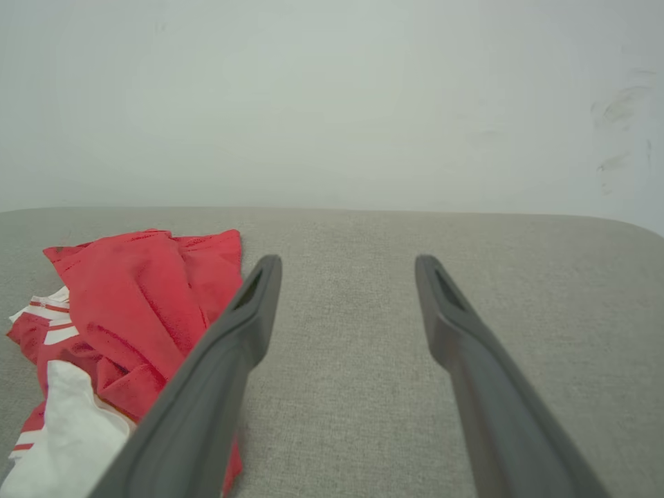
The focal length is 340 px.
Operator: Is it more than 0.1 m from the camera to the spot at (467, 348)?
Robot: no
